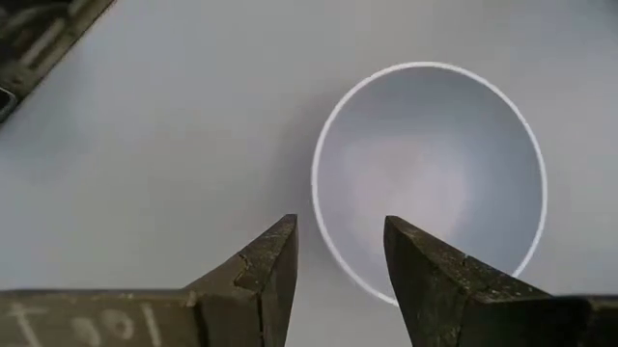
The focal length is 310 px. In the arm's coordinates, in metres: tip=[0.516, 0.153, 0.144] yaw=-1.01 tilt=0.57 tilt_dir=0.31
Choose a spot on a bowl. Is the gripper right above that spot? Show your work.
Bowl: at (428, 158)
Going straight down, the gripper lands at: (296, 232)
Error right in the image ≈ 0.104 m
Error up in the image ≈ 0.059 m
Image right, in the arm's axes = (cos(yaw), sin(yaw)) = (cos(-1.01), sin(-1.01)) = (0.532, -0.847)
Image up, in the arm's axes = (-sin(yaw), cos(yaw)) = (0.847, 0.532)
Move = error right × image right + error up × image up = 0.104 × (0.532, -0.847) + 0.059 × (0.847, 0.532) = (0.105, -0.057) m
Target = tip + move = (0.516, 0.153) + (0.105, -0.057) = (0.621, 0.096) m
Distance to move = √(0.105² + (-0.057)²) = 0.119 m
Lined up (within 0.02 m)? 0.119 ≥ 0.02, so no
